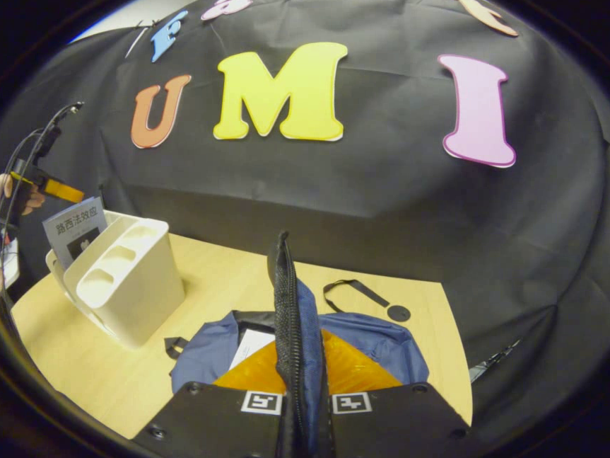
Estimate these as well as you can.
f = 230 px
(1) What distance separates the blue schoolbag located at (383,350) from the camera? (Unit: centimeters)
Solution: approximately 28.3 cm
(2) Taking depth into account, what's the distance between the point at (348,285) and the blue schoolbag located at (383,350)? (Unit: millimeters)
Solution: approximately 255 mm
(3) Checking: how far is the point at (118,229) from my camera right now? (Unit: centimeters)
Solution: approximately 39.3 cm
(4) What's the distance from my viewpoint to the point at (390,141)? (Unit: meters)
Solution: approximately 0.406 m
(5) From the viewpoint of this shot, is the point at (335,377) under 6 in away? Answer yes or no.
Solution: yes
